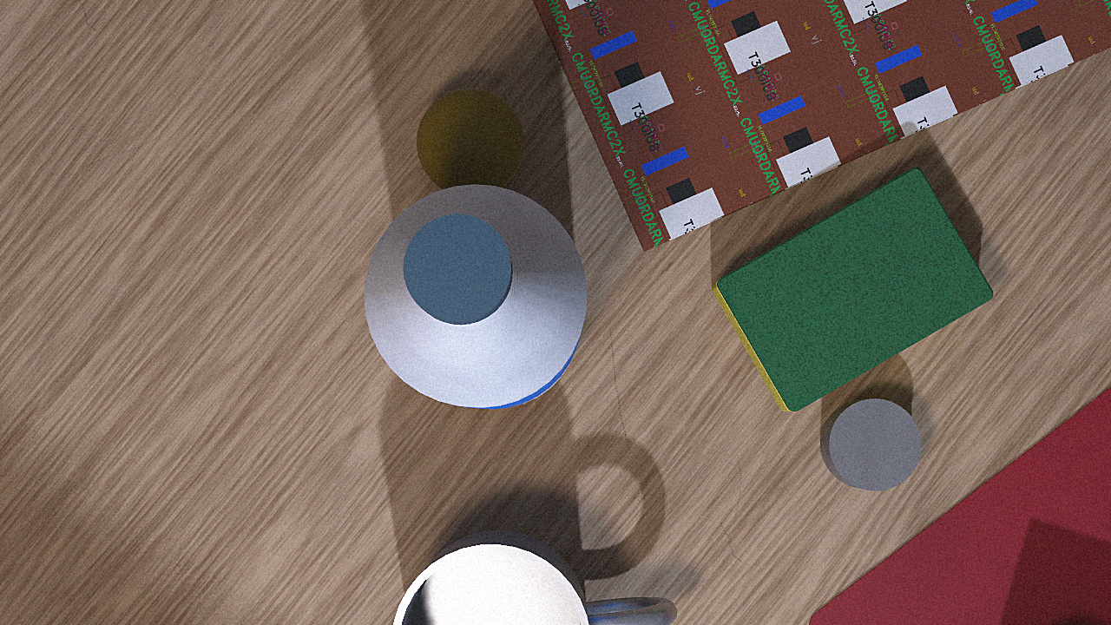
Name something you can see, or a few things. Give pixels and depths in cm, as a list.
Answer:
- sponge (851, 291): 77.4 cm
- mug (515, 588): 79.6 cm

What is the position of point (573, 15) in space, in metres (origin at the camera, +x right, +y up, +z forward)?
(0.008, 0.131, 0.804)

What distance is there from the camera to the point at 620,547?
2.628ft

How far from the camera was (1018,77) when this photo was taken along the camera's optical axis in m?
0.802

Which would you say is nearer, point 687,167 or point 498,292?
point 498,292

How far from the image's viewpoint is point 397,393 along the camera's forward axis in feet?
2.641

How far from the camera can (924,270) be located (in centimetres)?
77.4

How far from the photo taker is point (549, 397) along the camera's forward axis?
0.805 meters

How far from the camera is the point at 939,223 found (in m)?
0.775

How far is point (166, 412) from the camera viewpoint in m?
0.804

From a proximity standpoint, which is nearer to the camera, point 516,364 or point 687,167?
point 516,364

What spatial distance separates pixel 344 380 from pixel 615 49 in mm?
189

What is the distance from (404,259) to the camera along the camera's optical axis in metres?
0.506

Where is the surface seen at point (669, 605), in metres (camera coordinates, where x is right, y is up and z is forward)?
(0.046, -0.119, 0.739)

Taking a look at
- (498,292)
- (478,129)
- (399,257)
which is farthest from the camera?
(478,129)

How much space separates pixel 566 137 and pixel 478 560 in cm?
19.0

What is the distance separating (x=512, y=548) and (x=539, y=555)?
12 mm

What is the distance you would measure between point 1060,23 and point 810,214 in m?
0.138
